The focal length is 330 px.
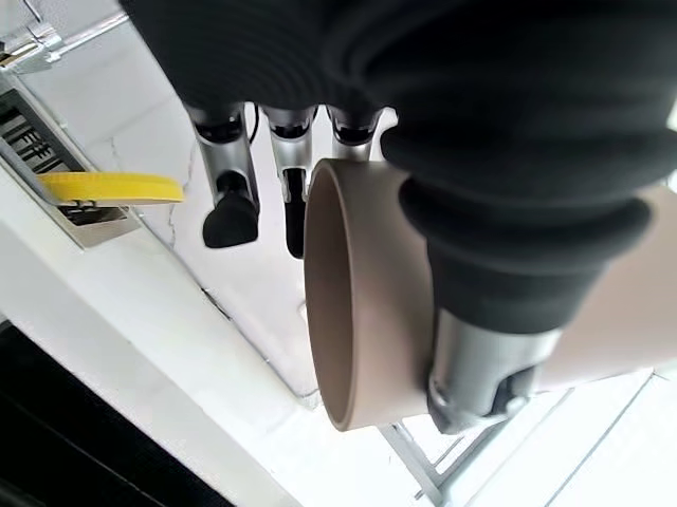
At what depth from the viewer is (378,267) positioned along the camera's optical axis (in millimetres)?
98

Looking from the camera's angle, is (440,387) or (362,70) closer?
(362,70)

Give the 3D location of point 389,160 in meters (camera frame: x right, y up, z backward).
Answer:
(0.010, 0.025, -0.072)

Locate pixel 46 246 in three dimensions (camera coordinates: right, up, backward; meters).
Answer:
(-0.195, 0.017, -0.213)

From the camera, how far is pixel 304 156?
0.14 m

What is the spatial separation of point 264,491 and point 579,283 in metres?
0.34

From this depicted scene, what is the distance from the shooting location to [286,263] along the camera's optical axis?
86.8cm

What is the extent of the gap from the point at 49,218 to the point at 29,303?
0.08m

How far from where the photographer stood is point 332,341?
0.18 meters

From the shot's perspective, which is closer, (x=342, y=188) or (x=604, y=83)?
(x=604, y=83)

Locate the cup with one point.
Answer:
[360,307]

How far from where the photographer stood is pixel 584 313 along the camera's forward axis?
112 millimetres

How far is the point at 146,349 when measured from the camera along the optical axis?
0.831ft

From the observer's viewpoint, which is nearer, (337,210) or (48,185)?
(337,210)

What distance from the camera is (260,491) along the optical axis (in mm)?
307

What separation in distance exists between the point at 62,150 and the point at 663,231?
701 mm

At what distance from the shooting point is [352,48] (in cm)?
5.9

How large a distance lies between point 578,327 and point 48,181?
0.46 meters
